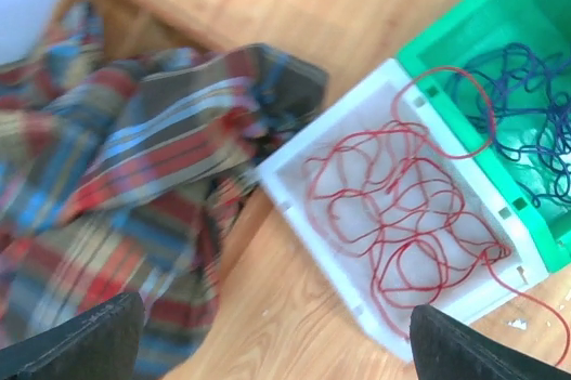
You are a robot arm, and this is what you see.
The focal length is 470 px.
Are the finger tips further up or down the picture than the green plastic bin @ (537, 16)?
The finger tips are further down in the picture.
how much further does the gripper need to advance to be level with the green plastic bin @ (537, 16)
I'd say 27.0 cm.
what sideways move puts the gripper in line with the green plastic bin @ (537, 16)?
Maybe 18.7 cm to the right.
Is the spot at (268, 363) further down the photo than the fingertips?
Yes.
